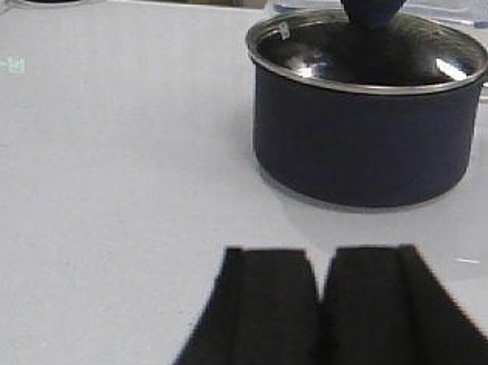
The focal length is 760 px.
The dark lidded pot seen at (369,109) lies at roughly 47.3 cm from the camera.
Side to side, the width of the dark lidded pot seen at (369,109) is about 15.3 cm.
